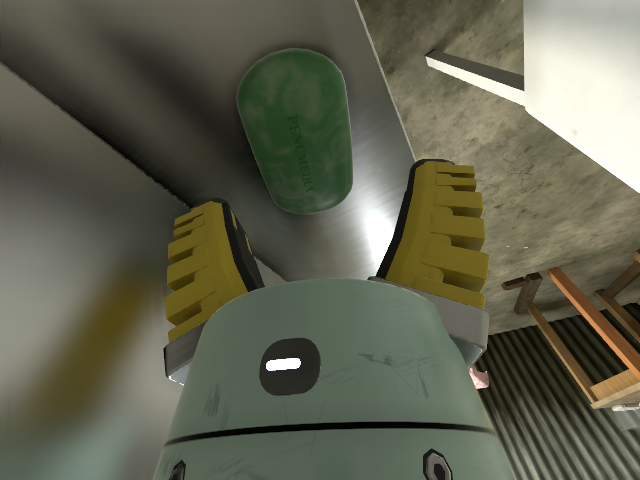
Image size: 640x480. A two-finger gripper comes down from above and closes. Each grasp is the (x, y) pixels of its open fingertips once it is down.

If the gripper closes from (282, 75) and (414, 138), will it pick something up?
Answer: No

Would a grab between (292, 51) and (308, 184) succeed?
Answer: No

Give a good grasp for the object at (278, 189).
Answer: [[242, 149], [368, 124]]

